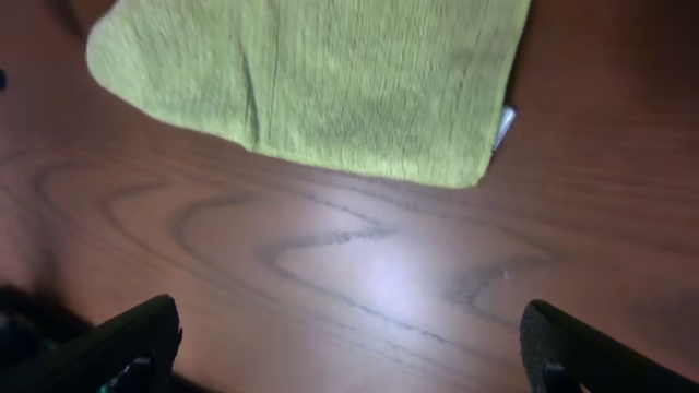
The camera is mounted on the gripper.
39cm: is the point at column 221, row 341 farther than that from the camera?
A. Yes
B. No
B
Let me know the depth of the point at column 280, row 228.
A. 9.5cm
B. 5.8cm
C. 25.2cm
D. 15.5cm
C
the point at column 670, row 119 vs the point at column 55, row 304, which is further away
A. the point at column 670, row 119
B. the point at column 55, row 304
B
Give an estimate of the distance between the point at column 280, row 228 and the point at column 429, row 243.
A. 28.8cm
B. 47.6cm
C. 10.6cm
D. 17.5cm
C
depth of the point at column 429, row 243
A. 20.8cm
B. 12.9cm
A
